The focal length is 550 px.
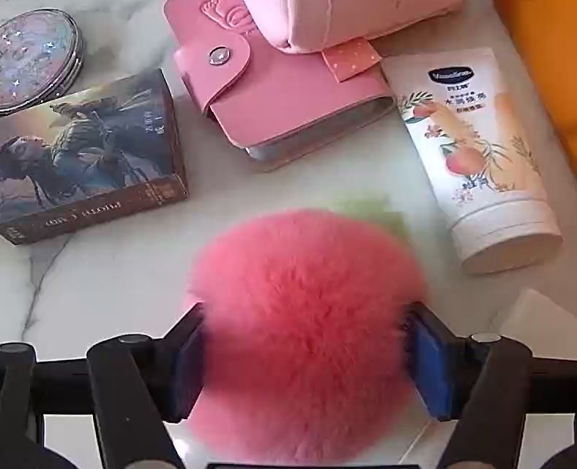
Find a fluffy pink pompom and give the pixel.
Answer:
(302, 318)

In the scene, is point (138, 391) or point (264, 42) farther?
point (264, 42)

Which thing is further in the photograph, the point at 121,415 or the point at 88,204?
the point at 88,204

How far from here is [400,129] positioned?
249 millimetres

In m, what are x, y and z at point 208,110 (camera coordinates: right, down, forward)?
(-0.036, -0.055, 0.240)

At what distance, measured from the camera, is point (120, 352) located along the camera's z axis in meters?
0.097

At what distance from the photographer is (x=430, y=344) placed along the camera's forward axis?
11.3 cm

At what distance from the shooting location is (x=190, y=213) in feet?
0.811

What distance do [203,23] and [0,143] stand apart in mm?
116

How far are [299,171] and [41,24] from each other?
0.172 metres

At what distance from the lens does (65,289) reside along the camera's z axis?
9.46 inches

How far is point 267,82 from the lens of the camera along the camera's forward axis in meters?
0.237

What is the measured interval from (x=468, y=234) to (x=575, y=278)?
0.204 feet

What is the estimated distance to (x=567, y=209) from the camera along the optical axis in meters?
0.229

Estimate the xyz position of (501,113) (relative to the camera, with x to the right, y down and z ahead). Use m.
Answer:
(0.093, -0.052, 0.223)

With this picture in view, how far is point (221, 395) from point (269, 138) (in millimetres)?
125

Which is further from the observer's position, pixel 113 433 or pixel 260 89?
pixel 260 89

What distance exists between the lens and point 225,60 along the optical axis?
0.240 m
